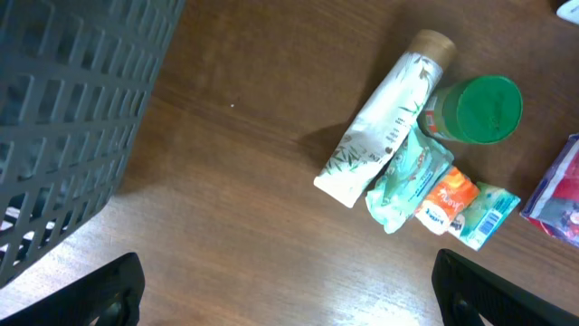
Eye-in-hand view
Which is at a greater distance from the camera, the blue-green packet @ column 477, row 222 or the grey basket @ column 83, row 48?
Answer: The blue-green packet
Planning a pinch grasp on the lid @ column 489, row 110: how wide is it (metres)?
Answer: 0.064 m
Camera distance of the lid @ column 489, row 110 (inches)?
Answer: 11.0 in
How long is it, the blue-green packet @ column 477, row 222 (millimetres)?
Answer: 74 mm
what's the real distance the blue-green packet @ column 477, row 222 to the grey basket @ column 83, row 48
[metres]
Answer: 0.398 m
